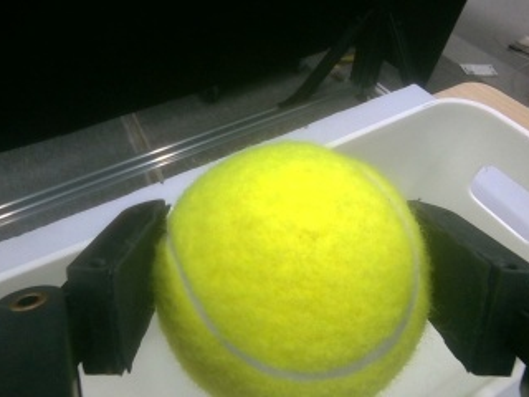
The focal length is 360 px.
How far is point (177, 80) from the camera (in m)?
1.15
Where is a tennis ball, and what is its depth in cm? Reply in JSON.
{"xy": [290, 272], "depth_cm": 6.9}
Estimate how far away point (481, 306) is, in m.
0.07
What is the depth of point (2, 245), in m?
0.23
